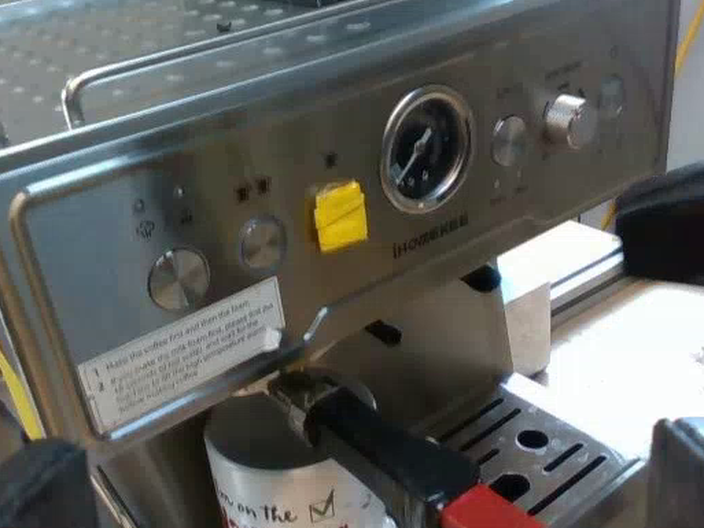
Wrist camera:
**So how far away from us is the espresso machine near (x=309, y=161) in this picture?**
268 millimetres

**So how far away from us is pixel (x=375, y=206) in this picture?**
293 millimetres

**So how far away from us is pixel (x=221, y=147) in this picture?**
245 millimetres

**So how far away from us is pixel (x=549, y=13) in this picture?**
322 millimetres

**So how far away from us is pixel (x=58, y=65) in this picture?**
291 millimetres

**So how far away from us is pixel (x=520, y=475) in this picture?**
471 millimetres

